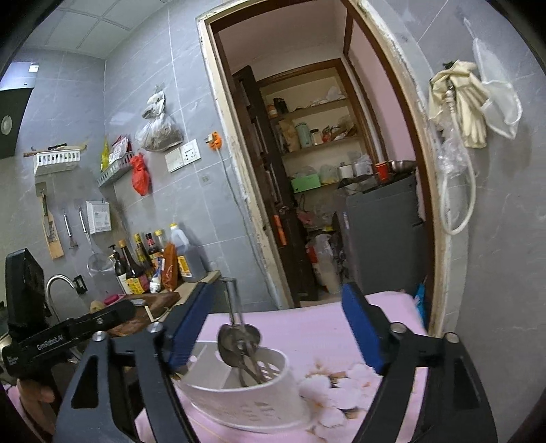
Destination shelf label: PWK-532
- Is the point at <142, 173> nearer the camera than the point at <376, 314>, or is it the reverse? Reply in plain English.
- The point at <376, 314>.
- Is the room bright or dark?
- Bright
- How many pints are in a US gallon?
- 8 pints
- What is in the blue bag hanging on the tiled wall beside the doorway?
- The bag hanging there is clear plastic, not blue.
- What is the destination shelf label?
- PWK-532
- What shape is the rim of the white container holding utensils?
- Round
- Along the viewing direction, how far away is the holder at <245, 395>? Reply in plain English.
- About 15.1 cm.
